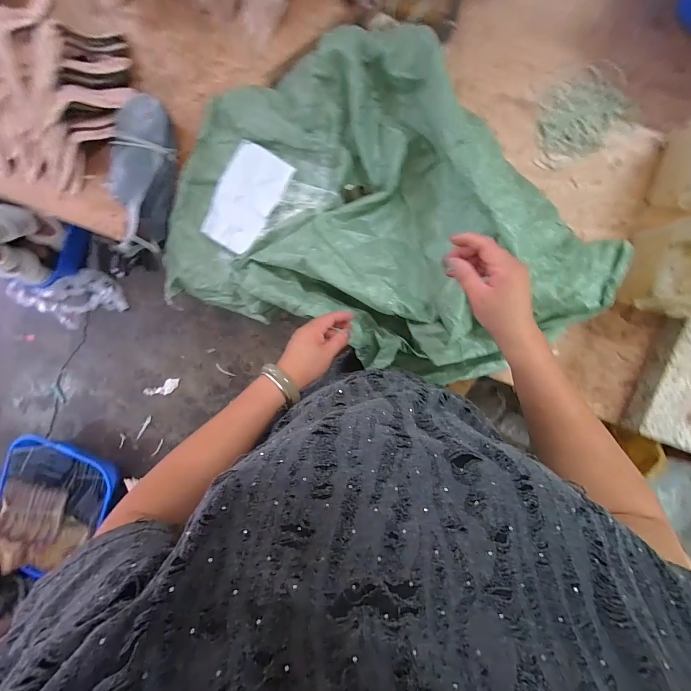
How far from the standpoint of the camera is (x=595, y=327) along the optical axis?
61.0 centimetres

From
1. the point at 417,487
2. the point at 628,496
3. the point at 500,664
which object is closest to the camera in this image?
the point at 500,664

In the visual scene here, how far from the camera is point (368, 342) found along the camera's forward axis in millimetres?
592

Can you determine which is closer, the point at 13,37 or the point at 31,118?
the point at 13,37

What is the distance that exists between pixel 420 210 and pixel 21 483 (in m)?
1.88

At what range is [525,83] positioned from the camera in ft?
2.01

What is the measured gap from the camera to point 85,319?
1.55 metres

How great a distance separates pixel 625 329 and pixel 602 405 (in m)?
0.15

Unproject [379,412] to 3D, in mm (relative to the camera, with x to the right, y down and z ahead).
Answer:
(28, 55, 267)

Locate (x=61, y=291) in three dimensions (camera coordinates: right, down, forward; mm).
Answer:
(-1337, -254, 1534)

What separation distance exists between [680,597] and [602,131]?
0.71m

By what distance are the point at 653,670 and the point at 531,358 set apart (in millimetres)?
262

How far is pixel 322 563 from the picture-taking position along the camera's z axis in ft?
0.54

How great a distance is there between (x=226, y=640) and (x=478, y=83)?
0.85 metres

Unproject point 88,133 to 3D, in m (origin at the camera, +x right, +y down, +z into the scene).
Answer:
(-0.532, -0.439, 0.674)

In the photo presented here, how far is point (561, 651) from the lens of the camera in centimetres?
14.5

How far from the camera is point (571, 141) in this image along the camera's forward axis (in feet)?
1.94

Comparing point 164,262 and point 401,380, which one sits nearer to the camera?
point 401,380

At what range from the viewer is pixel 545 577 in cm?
16.6

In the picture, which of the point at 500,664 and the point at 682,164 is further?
the point at 682,164

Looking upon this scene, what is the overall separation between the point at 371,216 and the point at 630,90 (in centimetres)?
56.6

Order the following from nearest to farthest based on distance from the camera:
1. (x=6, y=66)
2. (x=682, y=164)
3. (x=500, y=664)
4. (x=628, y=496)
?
(x=500, y=664)
(x=628, y=496)
(x=682, y=164)
(x=6, y=66)

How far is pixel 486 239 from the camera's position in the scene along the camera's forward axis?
1.142ft
